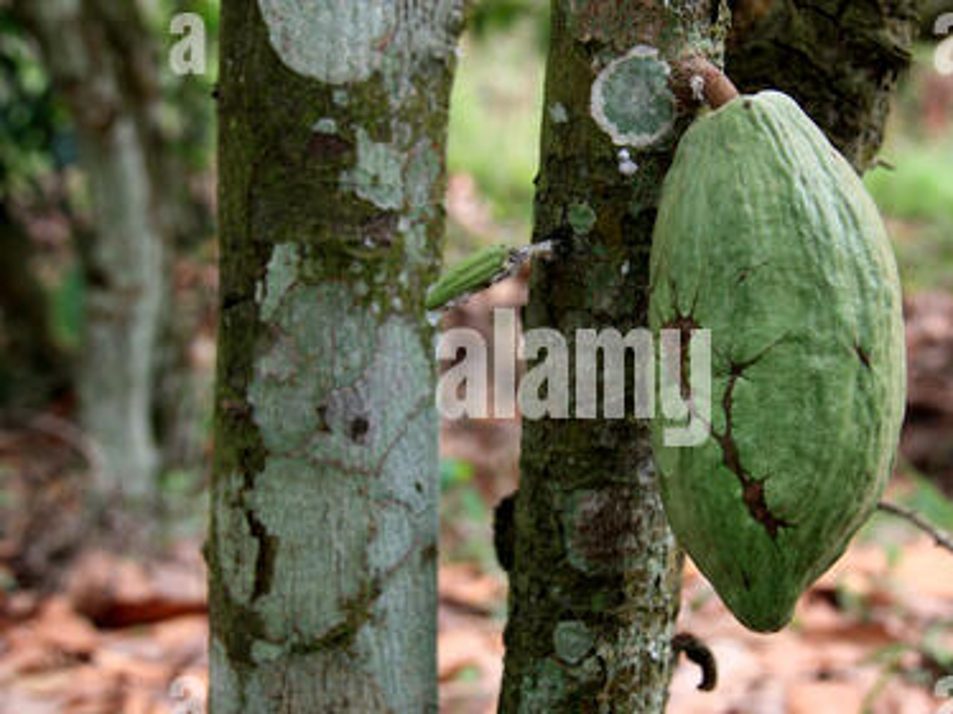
Q: Quick check: how far is the green cacao pod at (x=773, y=353) from the white lichen spot at (x=635, y=98) in centimeters? Answer in JSON.
A: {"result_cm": 11.6}
Q: how wide would u say the green cacao pod at (x=773, y=353) is
[centimeters] Answer in JSON.
A: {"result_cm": 8.1}
Q: Give your best guess for how wide the white lichen spot at (x=635, y=98) is. [centimeters] Answer in JSON.
A: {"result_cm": 2.9}
Q: I need the length of the green cacao pod at (x=773, y=353). [centimeters] Answer in JSON.
A: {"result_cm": 17.6}
Q: What distance separates the white lichen spot at (x=635, y=98) from the camera in centimeters? Answer in JSON.
A: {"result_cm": 58.4}
